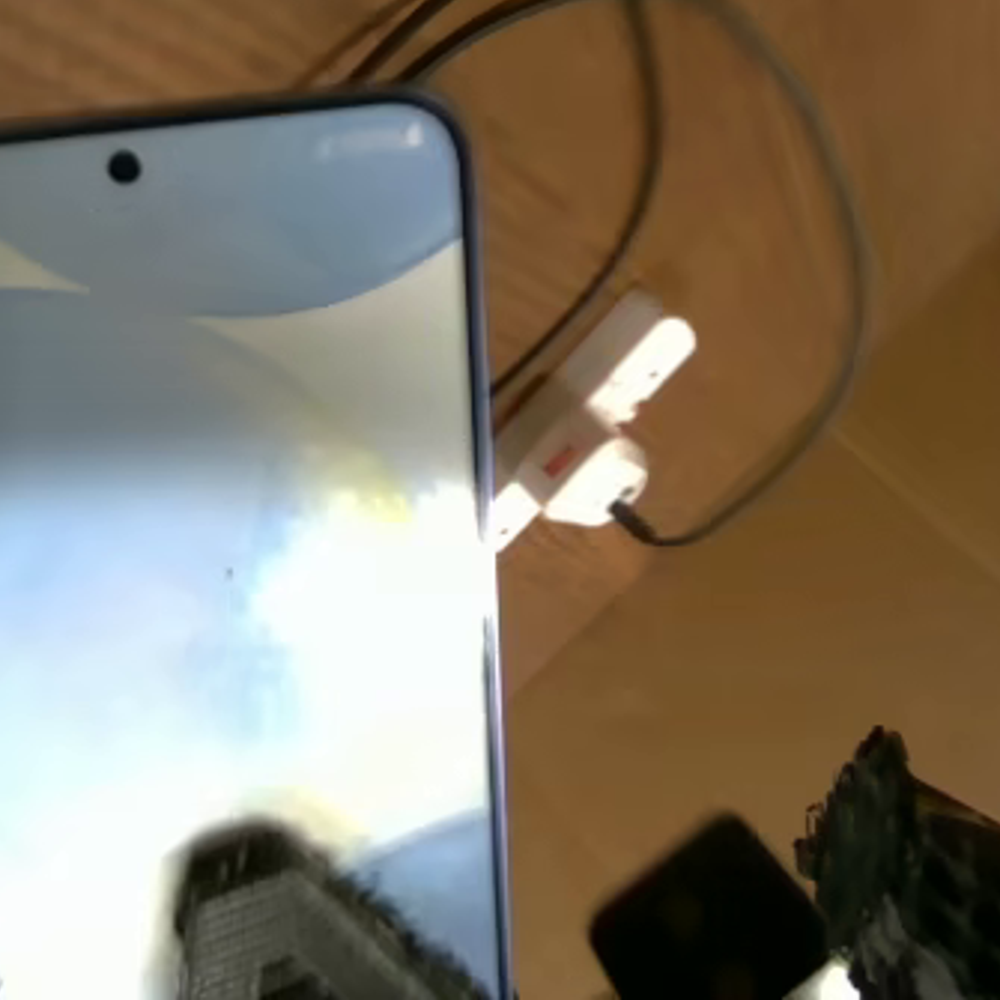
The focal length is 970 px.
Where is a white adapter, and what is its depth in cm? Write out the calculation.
Location: (571, 467)
Endpoints: (538, 389), (644, 486)
Size in the image = √((644 − 538)² + (486 − 389)²) = 144 px
Actual size ≈ 6.8 cm
Depth = focal length × actual size / size in the image = 970 × 6.8 / 144 = 45.8 cm
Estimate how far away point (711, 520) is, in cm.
81.2
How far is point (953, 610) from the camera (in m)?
0.714
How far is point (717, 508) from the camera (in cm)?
81.0
